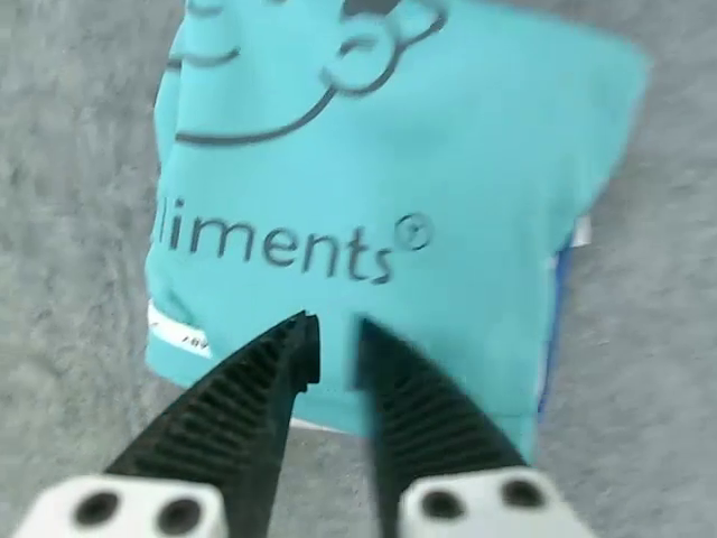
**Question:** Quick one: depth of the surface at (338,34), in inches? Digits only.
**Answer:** 7.1

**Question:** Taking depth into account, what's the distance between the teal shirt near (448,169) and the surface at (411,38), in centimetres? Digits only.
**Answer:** 4.8

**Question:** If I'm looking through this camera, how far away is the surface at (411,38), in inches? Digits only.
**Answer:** 7.1

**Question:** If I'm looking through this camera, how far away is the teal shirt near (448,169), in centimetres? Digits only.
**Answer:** 18.3

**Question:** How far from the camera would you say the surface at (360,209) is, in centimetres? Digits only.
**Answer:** 18.1

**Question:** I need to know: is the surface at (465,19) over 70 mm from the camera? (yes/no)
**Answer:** Yes

